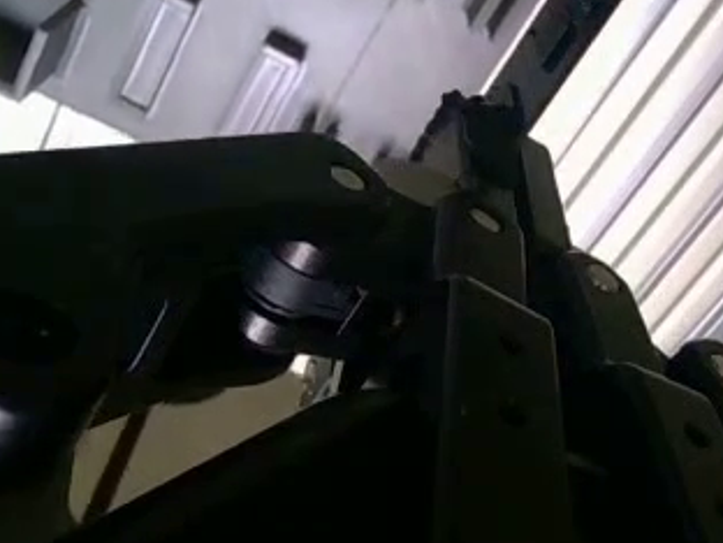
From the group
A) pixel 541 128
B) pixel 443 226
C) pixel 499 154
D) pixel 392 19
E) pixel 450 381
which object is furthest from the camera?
pixel 541 128

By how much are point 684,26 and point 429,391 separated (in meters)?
0.334

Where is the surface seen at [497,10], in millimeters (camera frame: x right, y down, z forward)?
(53, -102, 351)

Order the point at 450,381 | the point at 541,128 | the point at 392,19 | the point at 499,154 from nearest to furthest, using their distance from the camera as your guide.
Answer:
the point at 450,381 < the point at 499,154 < the point at 392,19 < the point at 541,128

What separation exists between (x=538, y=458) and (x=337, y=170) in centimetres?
4.7

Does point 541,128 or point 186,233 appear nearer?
point 186,233

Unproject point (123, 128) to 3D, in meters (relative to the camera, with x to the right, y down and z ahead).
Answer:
(-0.102, -0.062, 0.407)

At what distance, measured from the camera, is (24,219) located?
3.28 inches

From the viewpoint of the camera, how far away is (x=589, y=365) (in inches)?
4.09

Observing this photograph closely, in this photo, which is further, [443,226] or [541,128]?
[541,128]

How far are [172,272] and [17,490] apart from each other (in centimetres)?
2.7

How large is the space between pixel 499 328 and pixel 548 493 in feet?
0.072

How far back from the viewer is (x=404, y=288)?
111mm

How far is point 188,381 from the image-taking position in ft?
0.332

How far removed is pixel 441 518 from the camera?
68mm

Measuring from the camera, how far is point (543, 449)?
80 mm

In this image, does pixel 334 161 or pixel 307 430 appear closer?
pixel 307 430

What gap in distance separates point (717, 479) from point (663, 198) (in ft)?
1.163

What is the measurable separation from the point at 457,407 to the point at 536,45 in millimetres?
102

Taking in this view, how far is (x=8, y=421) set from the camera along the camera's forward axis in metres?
0.069

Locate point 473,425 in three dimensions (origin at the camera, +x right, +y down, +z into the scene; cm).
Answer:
(1.0, 1.3, 7.8)

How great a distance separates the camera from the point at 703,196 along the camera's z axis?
0.413 meters

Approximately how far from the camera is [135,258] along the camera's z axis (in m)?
0.087
